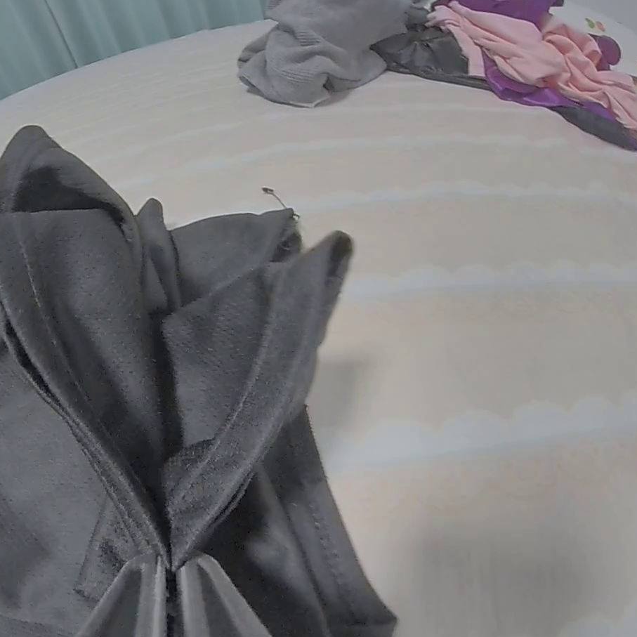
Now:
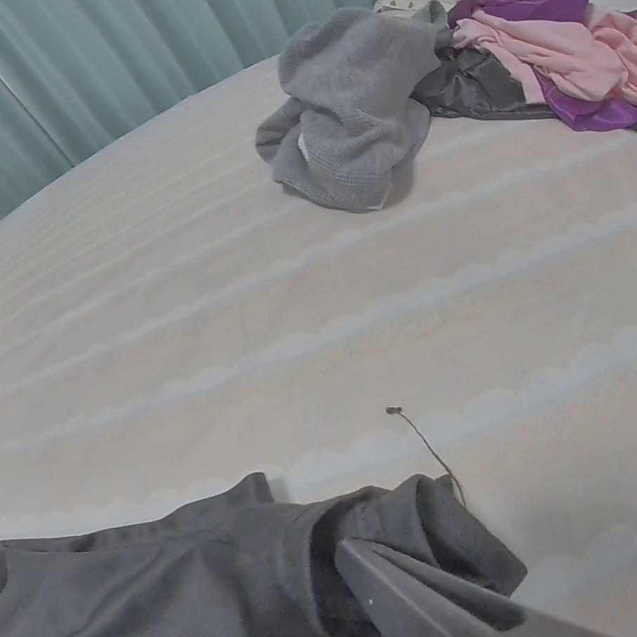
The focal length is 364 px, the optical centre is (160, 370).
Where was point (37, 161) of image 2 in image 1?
[44, 56]
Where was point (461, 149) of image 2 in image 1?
[396, 88]
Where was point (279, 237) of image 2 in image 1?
[228, 113]
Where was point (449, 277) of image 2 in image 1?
[341, 140]
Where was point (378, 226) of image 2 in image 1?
[304, 113]
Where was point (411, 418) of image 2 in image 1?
[278, 195]
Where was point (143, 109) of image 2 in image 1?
[159, 33]
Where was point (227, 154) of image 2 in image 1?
[214, 68]
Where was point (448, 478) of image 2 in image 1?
[293, 219]
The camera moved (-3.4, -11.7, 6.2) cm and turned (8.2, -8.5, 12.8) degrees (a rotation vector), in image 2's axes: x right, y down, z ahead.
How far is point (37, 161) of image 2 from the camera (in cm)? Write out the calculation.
Match in image 1: (44, 56)
Lens distortion: too large to triangulate
Depth ≈ 141.9 cm
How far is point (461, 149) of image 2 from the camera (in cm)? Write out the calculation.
Match in image 1: (396, 88)
Lens distortion: too large to triangulate
Depth ≈ 22.1 cm
